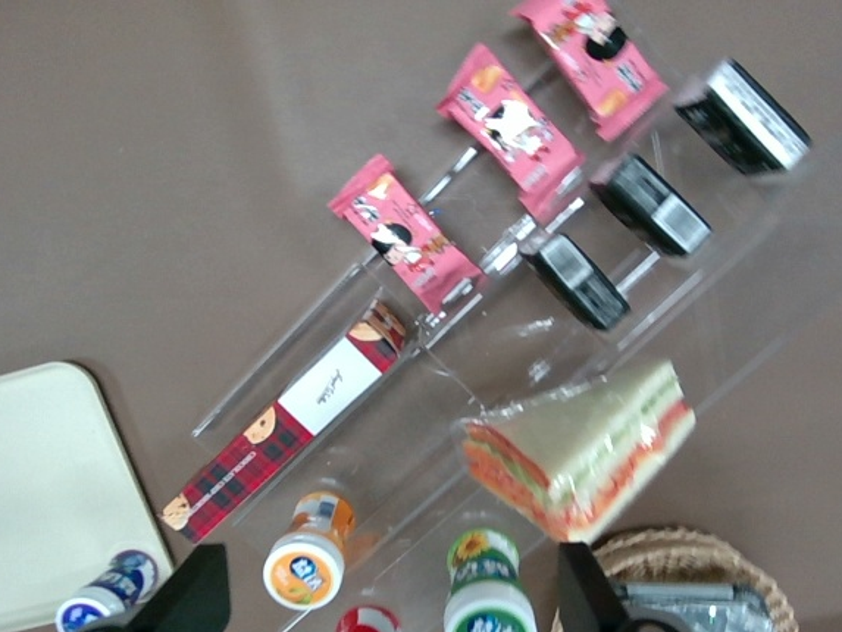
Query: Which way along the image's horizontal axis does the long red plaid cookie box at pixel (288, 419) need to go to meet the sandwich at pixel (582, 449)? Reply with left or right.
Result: right
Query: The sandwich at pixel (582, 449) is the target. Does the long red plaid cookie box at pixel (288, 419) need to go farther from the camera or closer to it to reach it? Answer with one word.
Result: closer
